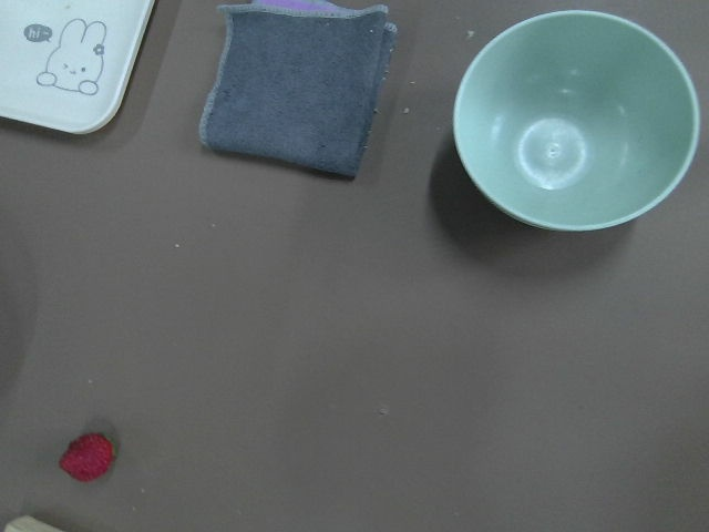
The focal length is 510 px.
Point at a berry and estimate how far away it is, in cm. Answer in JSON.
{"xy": [90, 454], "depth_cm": 34.7}
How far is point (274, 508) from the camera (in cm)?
34.5
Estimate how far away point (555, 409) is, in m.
0.327
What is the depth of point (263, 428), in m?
0.354
